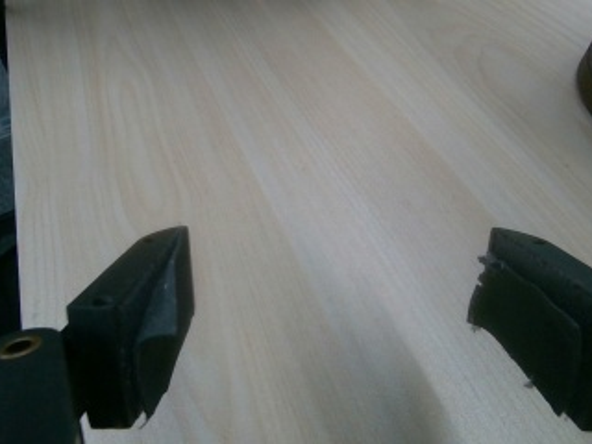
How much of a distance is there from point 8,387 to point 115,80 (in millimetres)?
218

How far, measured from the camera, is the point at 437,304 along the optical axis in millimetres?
147

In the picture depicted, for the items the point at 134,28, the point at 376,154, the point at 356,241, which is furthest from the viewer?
the point at 134,28

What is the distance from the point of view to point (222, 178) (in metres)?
0.19

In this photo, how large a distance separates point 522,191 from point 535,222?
0.02 m

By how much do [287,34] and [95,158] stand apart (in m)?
0.13

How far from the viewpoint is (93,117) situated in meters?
0.22

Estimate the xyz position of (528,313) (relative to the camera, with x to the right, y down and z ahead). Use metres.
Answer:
(0.046, 0.018, 0.079)

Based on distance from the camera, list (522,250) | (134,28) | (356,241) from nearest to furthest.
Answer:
(522,250) → (356,241) → (134,28)

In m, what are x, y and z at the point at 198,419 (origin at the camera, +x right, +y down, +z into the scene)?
(-0.032, 0.065, 0.133)

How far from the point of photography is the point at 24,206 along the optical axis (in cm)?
18.9

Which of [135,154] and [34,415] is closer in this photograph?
[34,415]

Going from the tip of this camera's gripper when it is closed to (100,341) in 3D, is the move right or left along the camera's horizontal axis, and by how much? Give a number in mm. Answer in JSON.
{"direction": "left", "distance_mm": 41}

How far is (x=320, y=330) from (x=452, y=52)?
0.568 feet

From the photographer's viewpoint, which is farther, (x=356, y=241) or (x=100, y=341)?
(x=356, y=241)

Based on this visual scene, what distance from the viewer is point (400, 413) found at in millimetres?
129

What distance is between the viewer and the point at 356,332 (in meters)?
0.14

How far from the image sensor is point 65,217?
0.601 feet

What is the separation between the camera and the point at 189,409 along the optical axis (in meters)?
0.14

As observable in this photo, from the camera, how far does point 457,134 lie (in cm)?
19.1

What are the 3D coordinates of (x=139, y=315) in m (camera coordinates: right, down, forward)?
(-0.027, 0.016, 0.070)

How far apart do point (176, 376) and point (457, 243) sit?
11.7cm

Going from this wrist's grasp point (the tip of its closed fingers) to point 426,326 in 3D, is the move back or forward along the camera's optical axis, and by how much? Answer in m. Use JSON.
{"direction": "forward", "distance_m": 0.031}

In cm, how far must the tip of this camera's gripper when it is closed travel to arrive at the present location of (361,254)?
5.2

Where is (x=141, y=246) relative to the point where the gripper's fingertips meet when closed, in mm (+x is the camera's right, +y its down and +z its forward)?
(-42, -1, -27)

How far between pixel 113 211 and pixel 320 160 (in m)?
0.10

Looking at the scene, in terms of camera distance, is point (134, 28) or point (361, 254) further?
point (134, 28)
